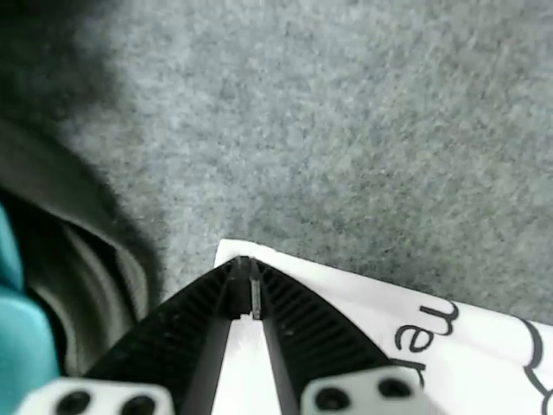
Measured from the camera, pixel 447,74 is 11.0 cm away.
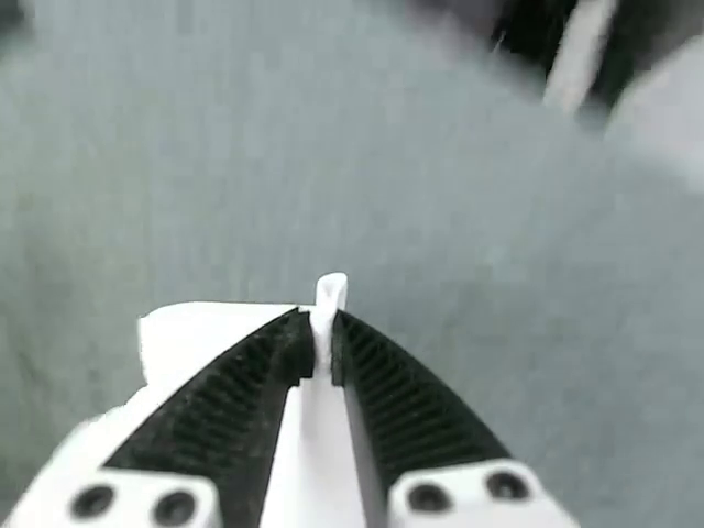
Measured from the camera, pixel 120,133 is 29.8 cm away.
